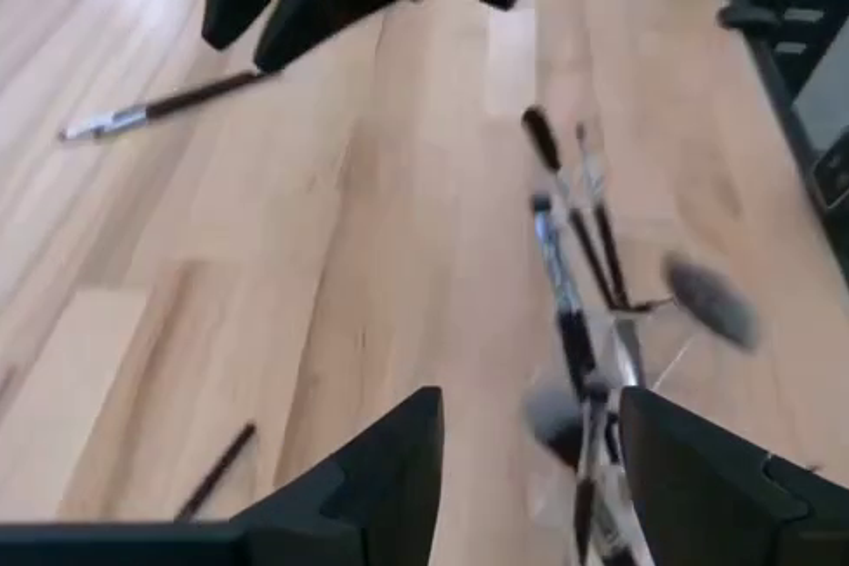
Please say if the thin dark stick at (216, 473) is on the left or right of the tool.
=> Left
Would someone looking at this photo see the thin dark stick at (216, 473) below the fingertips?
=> Yes
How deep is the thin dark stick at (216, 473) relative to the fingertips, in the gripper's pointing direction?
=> ~5 inches
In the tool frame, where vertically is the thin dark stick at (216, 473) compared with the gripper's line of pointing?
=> Down 4 inches
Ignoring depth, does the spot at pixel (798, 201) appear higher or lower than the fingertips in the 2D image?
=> Higher
